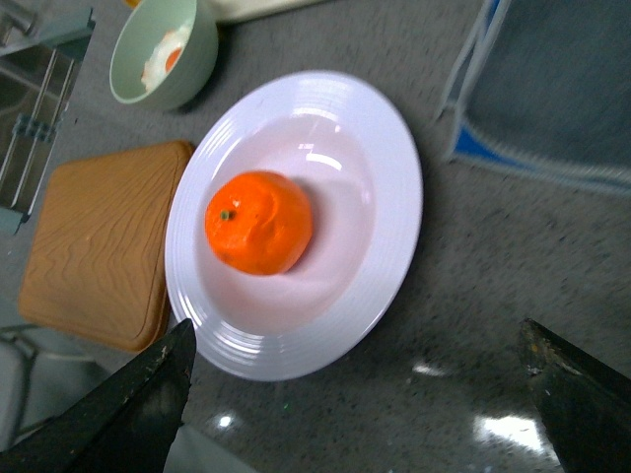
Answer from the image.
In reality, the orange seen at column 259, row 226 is 7.2 centimetres wide.
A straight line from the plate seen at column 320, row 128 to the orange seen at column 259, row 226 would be 9.2 centimetres long.
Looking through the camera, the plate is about 28.7 centimetres away.
